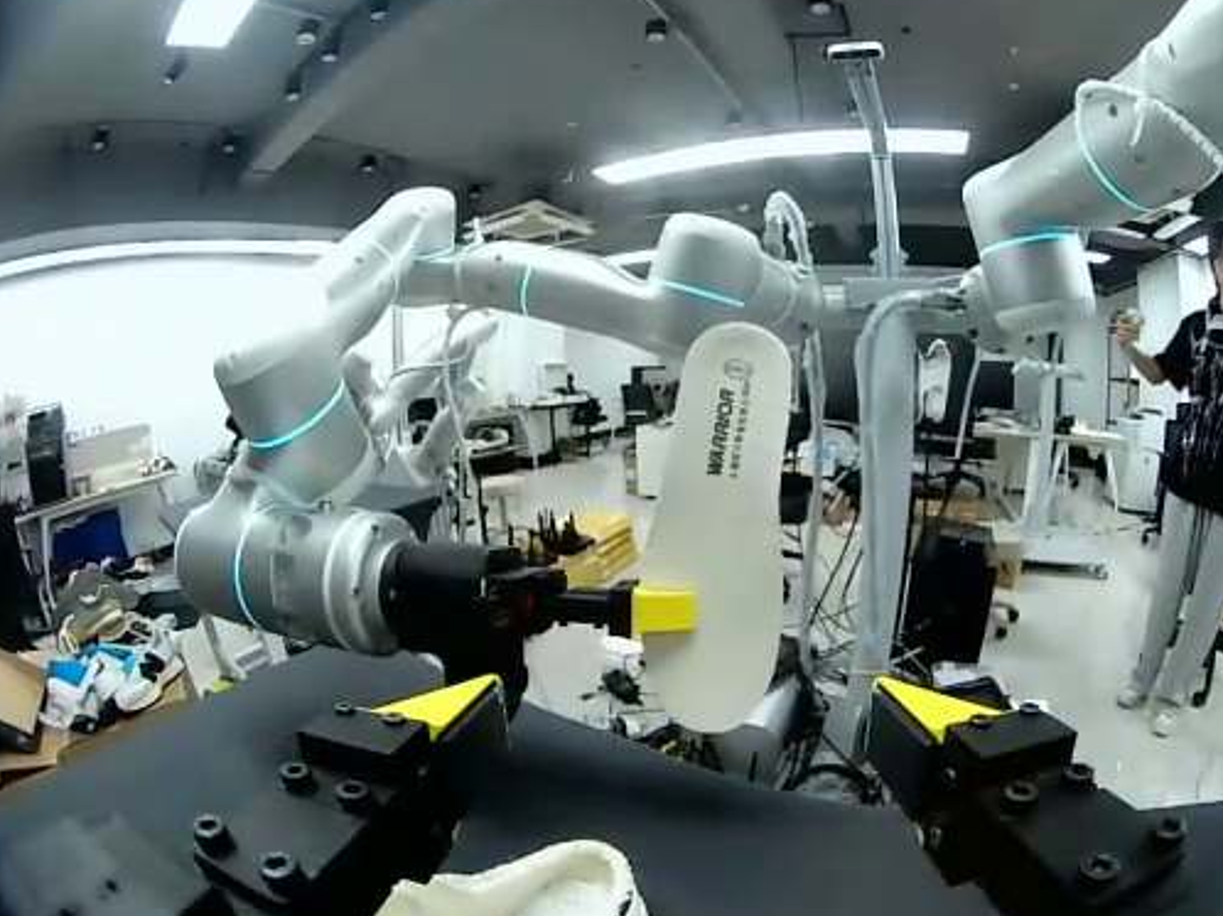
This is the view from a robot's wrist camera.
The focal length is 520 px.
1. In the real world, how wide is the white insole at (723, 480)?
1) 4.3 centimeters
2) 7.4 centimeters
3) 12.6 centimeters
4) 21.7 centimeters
2) 7.4 centimeters
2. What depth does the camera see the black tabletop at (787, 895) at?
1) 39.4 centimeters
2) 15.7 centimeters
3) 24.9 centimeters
3) 24.9 centimeters
